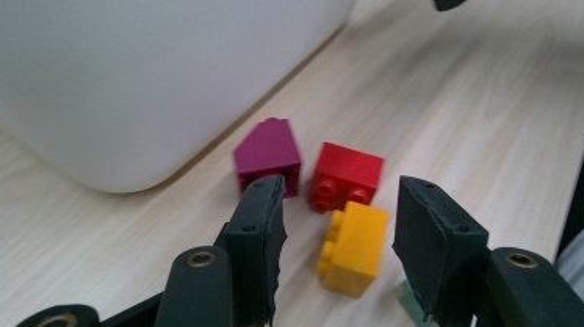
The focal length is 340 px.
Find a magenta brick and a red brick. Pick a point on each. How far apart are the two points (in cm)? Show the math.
Magenta brick: at (270, 154), depth: about 16.2 cm
Red brick: at (345, 176), depth: about 16.0 cm
Offset across the image: about 3.7 cm
Depth offset = 16.2 - 16.0 = 0.2 cm
Distance = sqrt(offset across the image^2 + depth offset^2) = sqrt(3.7^2 + 0.2^2) = 3.7 cm
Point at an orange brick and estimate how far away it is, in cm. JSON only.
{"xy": [354, 249], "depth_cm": 14.0}
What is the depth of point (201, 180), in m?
0.187
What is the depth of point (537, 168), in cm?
21.7
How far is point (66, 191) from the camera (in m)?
0.175
